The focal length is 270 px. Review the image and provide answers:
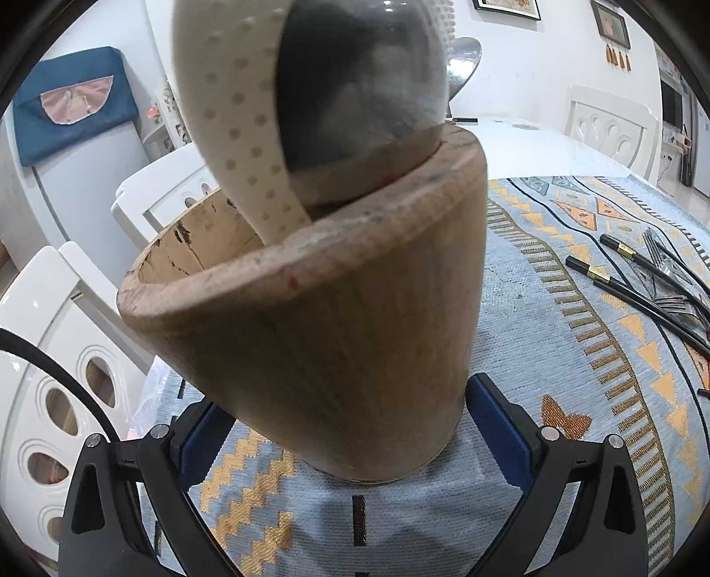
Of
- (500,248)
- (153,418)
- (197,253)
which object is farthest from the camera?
(500,248)

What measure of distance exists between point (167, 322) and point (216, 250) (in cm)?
6.5

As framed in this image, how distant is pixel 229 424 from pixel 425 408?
76 millimetres

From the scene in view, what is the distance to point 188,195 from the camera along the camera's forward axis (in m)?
0.399

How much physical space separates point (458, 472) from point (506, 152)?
52.1cm

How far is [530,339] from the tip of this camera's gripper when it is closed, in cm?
10.6

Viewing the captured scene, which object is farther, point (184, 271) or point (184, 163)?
point (184, 163)

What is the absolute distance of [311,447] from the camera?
0.210 ft

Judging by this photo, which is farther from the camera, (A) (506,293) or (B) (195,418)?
(A) (506,293)

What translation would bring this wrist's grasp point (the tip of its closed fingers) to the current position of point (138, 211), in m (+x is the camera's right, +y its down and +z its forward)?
(-0.298, -0.155, 0.149)

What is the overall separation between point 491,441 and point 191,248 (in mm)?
127

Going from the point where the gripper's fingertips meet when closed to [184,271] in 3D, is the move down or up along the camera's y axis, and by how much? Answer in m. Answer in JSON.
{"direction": "up", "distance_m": 0.043}

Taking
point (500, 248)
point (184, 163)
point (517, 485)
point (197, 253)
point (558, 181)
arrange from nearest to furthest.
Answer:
point (517, 485) → point (197, 253) → point (500, 248) → point (558, 181) → point (184, 163)

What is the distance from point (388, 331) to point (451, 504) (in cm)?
10.4

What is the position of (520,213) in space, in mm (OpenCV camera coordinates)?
(178, -89, 238)

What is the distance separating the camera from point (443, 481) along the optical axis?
0.096m

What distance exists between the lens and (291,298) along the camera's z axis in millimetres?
32

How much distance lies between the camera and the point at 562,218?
0.716 feet

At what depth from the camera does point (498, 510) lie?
78mm

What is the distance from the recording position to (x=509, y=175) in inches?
12.47

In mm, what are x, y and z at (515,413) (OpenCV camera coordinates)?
(56, 40, 75)

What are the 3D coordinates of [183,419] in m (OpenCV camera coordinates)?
(-0.058, 0.042, 0.073)

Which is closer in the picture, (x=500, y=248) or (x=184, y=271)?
(x=184, y=271)

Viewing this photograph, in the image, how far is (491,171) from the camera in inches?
13.26

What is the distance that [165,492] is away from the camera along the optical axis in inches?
1.67

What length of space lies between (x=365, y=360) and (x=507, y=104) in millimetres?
1035

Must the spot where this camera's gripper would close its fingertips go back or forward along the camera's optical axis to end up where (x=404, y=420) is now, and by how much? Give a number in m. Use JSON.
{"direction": "back", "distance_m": 0.069}
